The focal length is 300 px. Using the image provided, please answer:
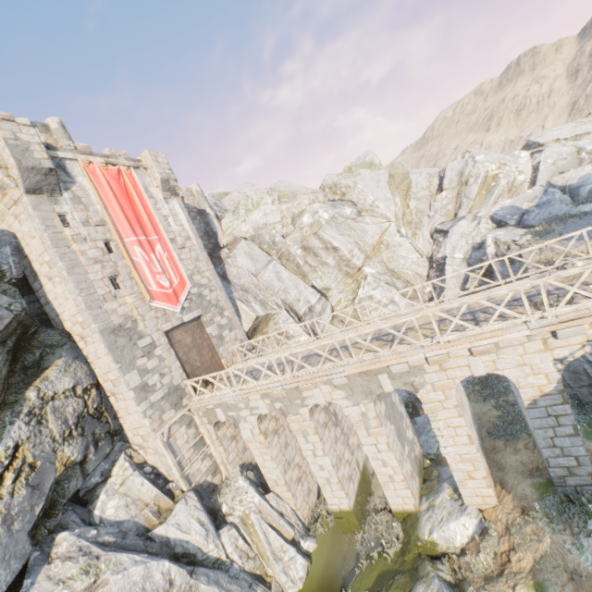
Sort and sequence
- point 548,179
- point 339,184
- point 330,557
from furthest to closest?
point 339,184 > point 548,179 > point 330,557

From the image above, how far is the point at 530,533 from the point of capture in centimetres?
938

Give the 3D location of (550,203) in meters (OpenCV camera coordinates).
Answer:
(18.19, -6.63, 21.12)

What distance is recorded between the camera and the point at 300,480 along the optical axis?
1591 centimetres

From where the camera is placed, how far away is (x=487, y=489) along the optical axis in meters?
10.9

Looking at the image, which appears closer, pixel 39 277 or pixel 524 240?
pixel 39 277

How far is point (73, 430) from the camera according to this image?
12203 millimetres

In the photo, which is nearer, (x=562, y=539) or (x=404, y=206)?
(x=562, y=539)

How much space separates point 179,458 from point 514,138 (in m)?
100

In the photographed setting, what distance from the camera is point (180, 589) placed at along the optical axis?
10.5 m

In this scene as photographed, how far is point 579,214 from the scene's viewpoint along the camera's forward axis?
1806 centimetres

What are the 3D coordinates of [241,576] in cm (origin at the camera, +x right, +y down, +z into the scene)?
(-227, 1179, 1243)

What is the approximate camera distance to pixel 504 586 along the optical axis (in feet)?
29.1

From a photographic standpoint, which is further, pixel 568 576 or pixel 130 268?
pixel 130 268

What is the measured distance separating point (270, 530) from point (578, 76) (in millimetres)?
112027

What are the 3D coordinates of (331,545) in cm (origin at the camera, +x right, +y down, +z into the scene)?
(168, 1176, 1397)

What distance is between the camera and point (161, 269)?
16.8 m

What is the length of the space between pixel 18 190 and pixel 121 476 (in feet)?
42.9

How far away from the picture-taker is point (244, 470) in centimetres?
1567

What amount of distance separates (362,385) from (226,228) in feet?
68.2

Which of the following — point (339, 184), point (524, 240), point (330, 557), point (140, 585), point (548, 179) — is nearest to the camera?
point (140, 585)

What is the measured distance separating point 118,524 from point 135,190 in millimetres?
16417

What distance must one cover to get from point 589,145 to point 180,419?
1423 inches
